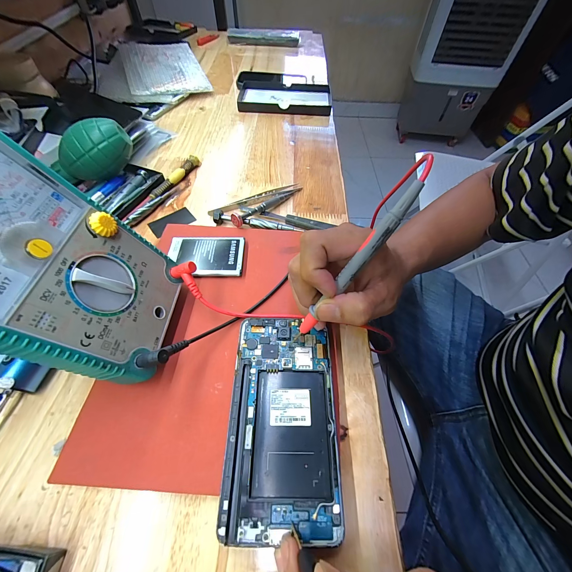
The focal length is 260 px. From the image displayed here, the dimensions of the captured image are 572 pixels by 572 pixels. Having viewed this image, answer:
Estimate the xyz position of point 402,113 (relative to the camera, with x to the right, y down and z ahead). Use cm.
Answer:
(80.4, -119.2, 178.4)

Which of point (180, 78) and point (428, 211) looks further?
point (180, 78)

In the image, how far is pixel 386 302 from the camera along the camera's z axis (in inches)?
7.35

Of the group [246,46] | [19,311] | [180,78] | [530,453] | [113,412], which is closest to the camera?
[19,311]

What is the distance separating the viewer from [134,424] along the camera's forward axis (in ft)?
0.620

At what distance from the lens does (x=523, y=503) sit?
286mm

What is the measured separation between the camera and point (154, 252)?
0.713 ft

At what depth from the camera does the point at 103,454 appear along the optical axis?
178mm

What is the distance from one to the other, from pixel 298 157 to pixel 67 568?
47.7 cm

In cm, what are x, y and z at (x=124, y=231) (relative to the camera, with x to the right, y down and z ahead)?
(-12.4, -4.2, 19.8)

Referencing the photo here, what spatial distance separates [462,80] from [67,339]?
2.275m

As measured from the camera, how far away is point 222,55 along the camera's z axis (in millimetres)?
685

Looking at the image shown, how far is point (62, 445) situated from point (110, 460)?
4.2cm

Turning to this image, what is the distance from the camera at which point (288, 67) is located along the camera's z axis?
80.0 centimetres

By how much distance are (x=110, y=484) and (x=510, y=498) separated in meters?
0.405

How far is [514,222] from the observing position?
0.944 ft

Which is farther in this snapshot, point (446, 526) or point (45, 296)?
point (446, 526)

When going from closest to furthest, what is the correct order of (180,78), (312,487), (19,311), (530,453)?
(19,311) < (312,487) < (530,453) < (180,78)

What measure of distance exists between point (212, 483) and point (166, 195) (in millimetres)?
325

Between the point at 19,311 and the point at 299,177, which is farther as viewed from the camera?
the point at 299,177

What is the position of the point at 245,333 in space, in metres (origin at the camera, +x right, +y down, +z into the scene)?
(-0.036, 0.041, 0.226)

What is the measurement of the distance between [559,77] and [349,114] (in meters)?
1.292

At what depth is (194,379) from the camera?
209 millimetres
